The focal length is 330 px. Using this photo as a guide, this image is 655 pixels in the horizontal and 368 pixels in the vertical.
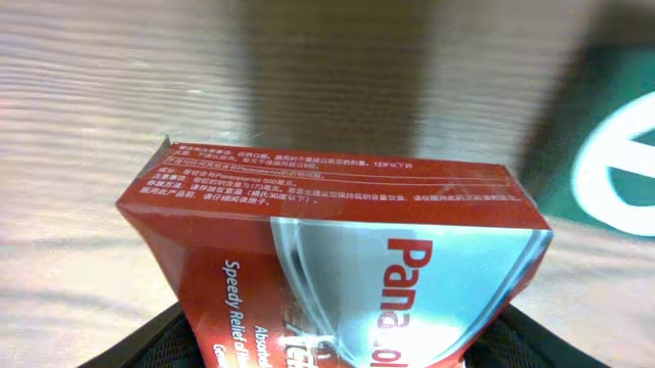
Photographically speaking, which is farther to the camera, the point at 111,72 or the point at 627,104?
the point at 111,72

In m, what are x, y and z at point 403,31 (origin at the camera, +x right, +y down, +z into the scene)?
(0.028, -0.059, 0.128)

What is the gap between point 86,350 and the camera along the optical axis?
0.235 meters

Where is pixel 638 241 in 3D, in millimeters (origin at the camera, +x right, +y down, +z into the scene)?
(153, 29, 164)

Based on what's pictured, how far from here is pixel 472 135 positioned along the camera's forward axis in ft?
0.476

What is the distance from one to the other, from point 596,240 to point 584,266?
16 millimetres

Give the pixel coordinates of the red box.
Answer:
(338, 245)

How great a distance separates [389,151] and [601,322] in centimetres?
16.6

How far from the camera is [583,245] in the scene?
167mm

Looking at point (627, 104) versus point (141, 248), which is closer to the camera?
point (627, 104)

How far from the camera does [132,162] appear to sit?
162mm

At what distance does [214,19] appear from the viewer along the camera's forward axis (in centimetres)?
13.1

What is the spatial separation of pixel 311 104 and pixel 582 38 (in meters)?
0.108

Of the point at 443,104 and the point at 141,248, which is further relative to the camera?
the point at 141,248

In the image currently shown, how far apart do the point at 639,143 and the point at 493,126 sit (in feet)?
0.158

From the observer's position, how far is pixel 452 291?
0.065m

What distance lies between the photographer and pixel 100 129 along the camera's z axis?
155 mm

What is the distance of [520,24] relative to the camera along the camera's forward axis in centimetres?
12.4
